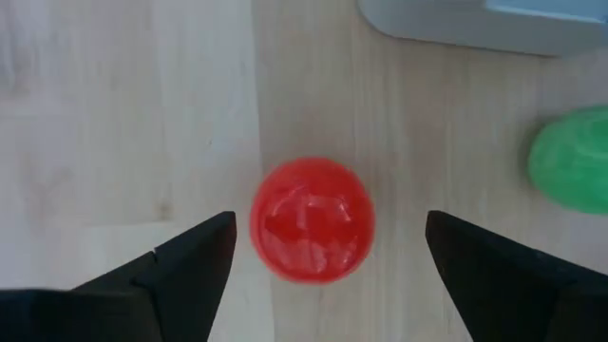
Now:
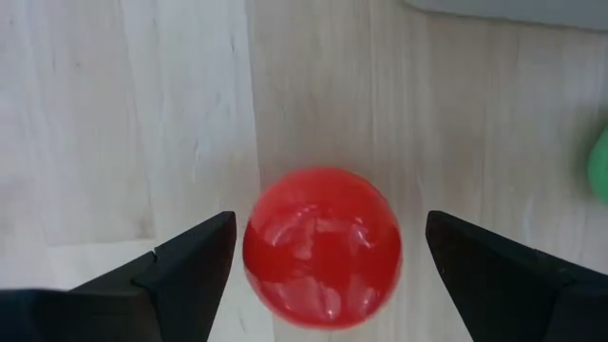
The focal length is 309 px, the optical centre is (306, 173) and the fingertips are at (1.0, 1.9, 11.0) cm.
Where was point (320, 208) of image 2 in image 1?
[310, 187]
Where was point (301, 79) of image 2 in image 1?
[297, 91]
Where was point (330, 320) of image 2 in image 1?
[317, 274]
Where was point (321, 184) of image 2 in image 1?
[311, 169]
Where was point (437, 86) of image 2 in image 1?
[406, 98]
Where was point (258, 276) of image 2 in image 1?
[261, 242]
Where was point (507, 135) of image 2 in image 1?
[463, 138]
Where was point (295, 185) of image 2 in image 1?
[291, 170]
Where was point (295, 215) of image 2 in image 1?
[290, 193]
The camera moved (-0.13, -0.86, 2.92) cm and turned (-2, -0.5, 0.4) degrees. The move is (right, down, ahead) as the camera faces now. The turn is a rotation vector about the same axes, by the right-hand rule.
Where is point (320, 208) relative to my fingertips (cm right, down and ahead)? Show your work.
Same point in image 1: (310, 187)
Lens distortion: small
With the camera's turn undone = (310, 187) rotated by (2, 0.5, -0.4) degrees = (313, 176)
Parallax in y = 176 - 208 = -32 px
Pixels from centre = 176 - 173 = 3 px
Depth = (focal length · move down - pixels from centre · move ahead) / parallax = (309 · (-0.86) - 3 · 2.92) / (-32) = (-265.74 - 8.76) / (-32) = -274.5 / (-32) = 8.6 cm
Right of the camera = (x - centre x) · depth / focal length = (320 - 306) · 8.6 / 309 = 0.4 cm
Down from the camera = (y - centre y) · depth / focal length = (208 - 173) · 8.6 / 309 = 1.0 cm
From the fingertips = (right, down, depth) - fingertips = (0.4, 1.0, 8.6) - (1.0, 1.9, 11.0) = (-0.6, -0.9, -2.4) cm
Would the fingertips close on that exact spot? maybe
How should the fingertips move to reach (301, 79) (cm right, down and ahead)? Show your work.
Same point in image 1: (297, 91)
Lens distortion: small
With the camera's turn undone = (297, 91) rotated by (2, 0.5, -0.4) degrees = (299, 79)
Parallax in x = 299 - 301 = -2 px, too small to triangulate
Depth ≈ 12.2 cm
Right of the camera = (x - centre x) · depth / focal length = (301 - 306) · 12.2 / 309 = -0.2 cm
Down from the camera = (y - centre y) · depth / focal length = (79 - 173) · 12.2 / 309 = -3.7 cm
From the fingertips = (right, down, depth) - fingertips = (-0.2, -3.7, 12.2) - (1.0, 1.9, 11.0) = (-1.2, -5.6, 1.2) cm
Would the fingertips close on that exact spot? no
